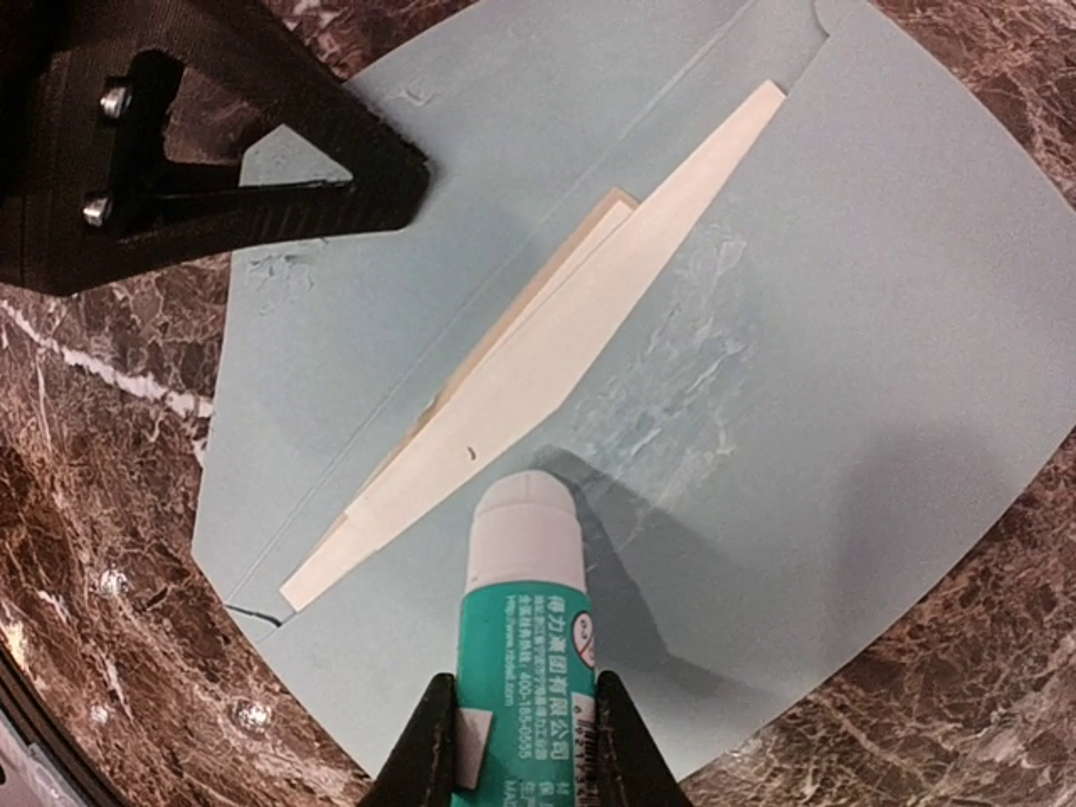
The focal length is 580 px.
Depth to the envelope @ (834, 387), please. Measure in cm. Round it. 10
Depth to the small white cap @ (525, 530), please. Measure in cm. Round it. 10
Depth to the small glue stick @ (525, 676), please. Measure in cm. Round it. 8
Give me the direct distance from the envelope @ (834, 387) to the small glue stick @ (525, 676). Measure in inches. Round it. 3
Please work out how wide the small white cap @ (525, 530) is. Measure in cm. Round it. 2
